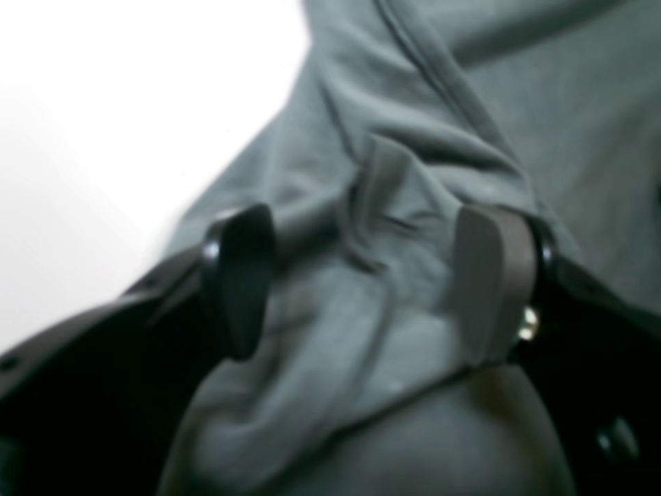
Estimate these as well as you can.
Query: How far away does point <522, 94> sit from the point where this was shot? Report lengths in cm. Answer in JSON.
Result: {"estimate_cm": 13.5}
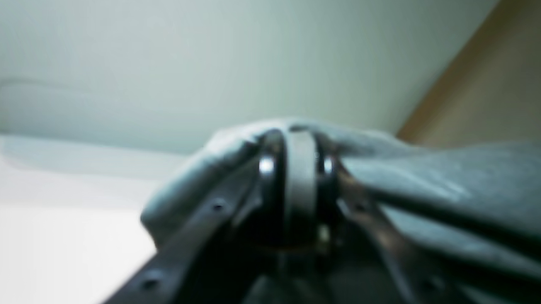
Query: How far away does point <6, 238> sit from the point where this was shot? Report lengths in cm. Answer in JSON.
Result: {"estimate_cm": 43.2}
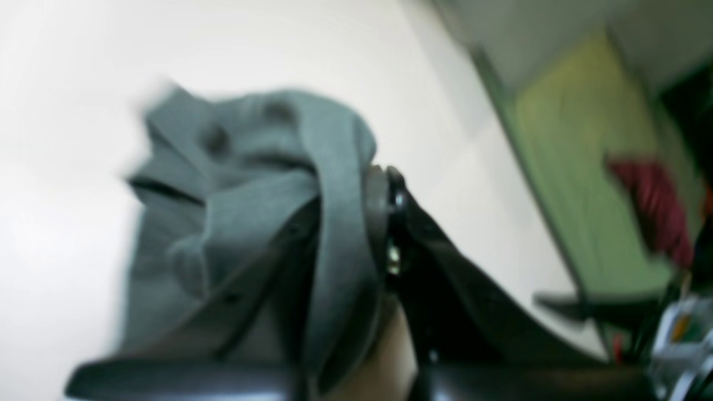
Query: How far away does point <440, 104> sit from the point where this was shot? Report lengths in cm. Answer in JSON.
Result: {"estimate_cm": 46.6}
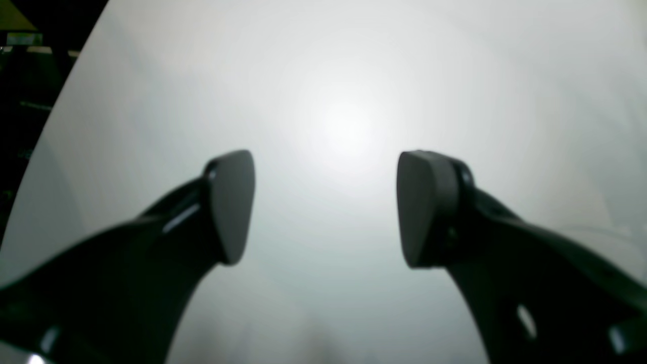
Query: How far away does point <490, 185> sit from the point where this was shot? Report lengths in cm. Answer in JSON.
Result: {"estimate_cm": 25.9}
